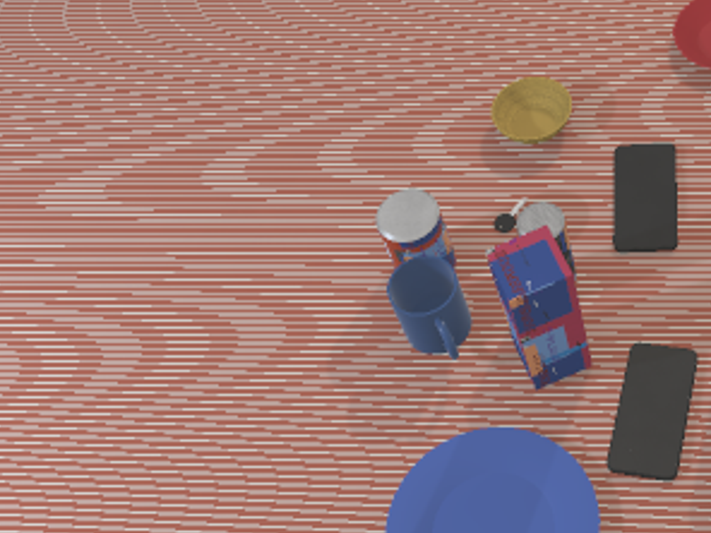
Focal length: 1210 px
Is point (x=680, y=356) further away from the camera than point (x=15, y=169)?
No.

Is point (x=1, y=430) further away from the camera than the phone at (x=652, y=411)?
Yes.

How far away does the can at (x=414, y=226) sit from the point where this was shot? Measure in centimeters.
Approx. 136 centimetres.

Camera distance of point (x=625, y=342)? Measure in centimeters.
Approx. 133 centimetres.

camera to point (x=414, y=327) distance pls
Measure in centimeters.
Approx. 135 centimetres.

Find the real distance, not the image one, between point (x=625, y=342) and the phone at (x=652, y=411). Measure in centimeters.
Approx. 10 centimetres.

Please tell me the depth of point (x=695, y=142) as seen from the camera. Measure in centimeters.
Approx. 146 centimetres.

